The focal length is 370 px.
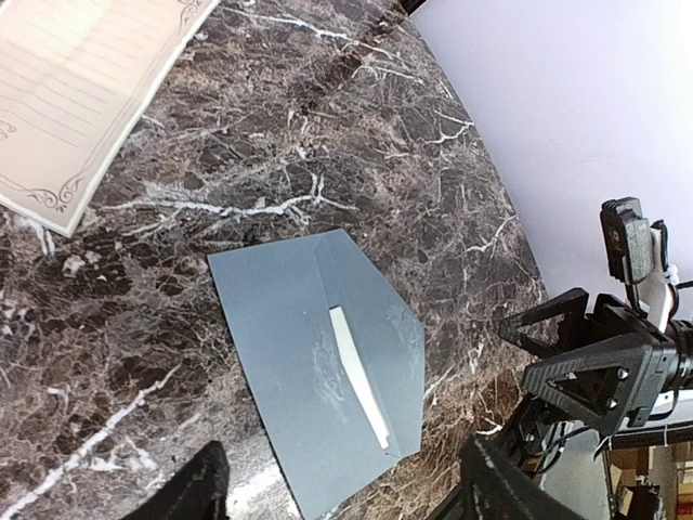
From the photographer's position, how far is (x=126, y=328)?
0.699ft

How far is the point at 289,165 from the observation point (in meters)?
0.330

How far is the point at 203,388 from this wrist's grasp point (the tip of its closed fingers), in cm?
17.1

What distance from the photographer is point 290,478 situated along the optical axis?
24.2 centimetres

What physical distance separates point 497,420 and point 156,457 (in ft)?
1.244

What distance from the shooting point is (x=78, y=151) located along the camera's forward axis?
21.8cm

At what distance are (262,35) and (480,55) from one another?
0.458 metres

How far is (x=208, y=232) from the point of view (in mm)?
267

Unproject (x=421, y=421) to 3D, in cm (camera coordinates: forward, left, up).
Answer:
(33.1, -8.2, -15.5)

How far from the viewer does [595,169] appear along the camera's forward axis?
51.4 cm

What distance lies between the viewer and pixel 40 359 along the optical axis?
174 mm

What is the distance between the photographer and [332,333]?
301 mm

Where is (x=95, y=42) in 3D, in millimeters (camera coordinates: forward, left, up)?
(233, 207, 187)

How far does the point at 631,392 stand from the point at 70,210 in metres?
0.377

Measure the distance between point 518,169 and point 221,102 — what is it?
21.45 inches

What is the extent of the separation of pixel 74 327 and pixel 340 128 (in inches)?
12.43

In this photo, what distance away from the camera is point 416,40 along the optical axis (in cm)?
57.3

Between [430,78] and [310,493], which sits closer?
[310,493]

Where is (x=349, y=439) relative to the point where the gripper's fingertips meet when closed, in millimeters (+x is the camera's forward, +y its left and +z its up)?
(188, -7, -91)

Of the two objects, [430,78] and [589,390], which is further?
[430,78]

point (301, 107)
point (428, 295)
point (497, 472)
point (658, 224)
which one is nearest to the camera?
point (497, 472)

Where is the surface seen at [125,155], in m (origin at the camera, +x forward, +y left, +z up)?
(0.241, 0.160, 0.080)

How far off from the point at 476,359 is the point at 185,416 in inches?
12.76

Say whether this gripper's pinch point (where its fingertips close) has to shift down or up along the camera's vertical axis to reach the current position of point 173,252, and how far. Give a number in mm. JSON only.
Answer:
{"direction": "up", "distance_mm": 60}

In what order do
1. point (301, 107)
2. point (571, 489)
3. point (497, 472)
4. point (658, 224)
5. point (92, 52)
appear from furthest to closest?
point (571, 489)
point (301, 107)
point (92, 52)
point (658, 224)
point (497, 472)

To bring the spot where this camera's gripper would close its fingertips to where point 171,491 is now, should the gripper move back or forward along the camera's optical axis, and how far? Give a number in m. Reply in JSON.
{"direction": "back", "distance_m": 0.028}

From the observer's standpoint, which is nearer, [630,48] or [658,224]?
[658,224]
